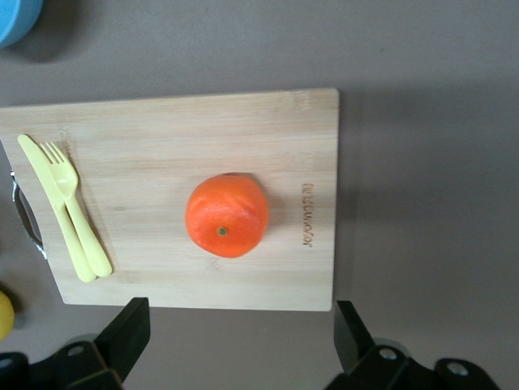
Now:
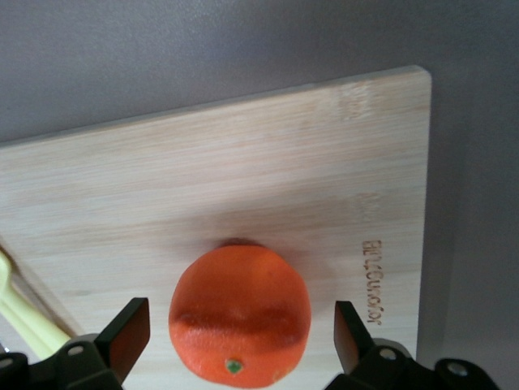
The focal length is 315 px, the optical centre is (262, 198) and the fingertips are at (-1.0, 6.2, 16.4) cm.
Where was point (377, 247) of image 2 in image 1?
[310, 188]
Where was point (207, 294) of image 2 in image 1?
[211, 193]
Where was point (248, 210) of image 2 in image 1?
[239, 156]
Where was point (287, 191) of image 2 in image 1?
[263, 146]
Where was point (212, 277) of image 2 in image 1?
[215, 185]
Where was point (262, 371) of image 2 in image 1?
[238, 237]
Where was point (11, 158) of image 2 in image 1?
[105, 108]
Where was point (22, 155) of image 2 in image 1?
[112, 107]
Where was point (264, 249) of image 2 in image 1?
[246, 178]
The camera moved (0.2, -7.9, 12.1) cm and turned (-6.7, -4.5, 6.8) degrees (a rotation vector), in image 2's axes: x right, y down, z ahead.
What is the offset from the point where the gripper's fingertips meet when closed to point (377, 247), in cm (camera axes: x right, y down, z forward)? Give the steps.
Match in image 1: (310, 188)
Lens distortion: small
With the camera's turn undone = (310, 188) rotated by (6.7, 4.5, -6.8) degrees = (333, 143)
Shift in y = 143 - 247 = -104 px
Pixels from centre = 143 - 198 = -55 px
Depth = (focal length × move down - pixels from centre × move ahead) / shift = (315 × (-7.9) - (-55) × 12.1) / (-104) = (-2488.5 - (-665.5)) / (-104) = -1823 / (-104) = 17.5 cm
Right of the camera = (x - centre x) × depth / focal length = (377 - 262) × 17.5 / 315 = 6.4 cm
Down from the camera = (y - centre y) × depth / focal length = (247 - 198) × 17.5 / 315 = 2.7 cm
From the fingertips = (right, down, depth) - fingertips = (6.4, 2.7, 17.5) - (-1.0, 6.2, 16.4) = (7.4, -3.5, 1.1) cm
Would the fingertips close on that exact spot? no
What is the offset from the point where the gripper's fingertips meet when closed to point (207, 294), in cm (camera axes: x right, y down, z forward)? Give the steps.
Match in image 1: (211, 193)
Lens distortion: small
With the camera's turn undone = (211, 193) rotated by (6.7, 4.5, -6.8) degrees = (233, 161)
Shift in y = 161 - 294 = -133 px
Pixels from centre = 161 - 198 = -37 px
Depth = (focal length × move down - pixels from centre × move ahead) / shift = (315 × (-7.9) - (-37) × 12.1) / (-133) = (-2488.5 - (-447.7)) / (-133) = -2040.8 / (-133) = 15.3 cm
Right of the camera = (x - centre x) × depth / focal length = (207 - 262) × 15.3 / 315 = -2.7 cm
Down from the camera = (y - centre y) × depth / focal length = (294 - 198) × 15.3 / 315 = 4.7 cm
From the fingertips = (right, down, depth) - fingertips = (-2.7, 4.7, 15.3) - (-1.0, 6.2, 16.4) = (-1.7, -1.5, -1.1) cm
Would the fingertips close on that exact spot? maybe
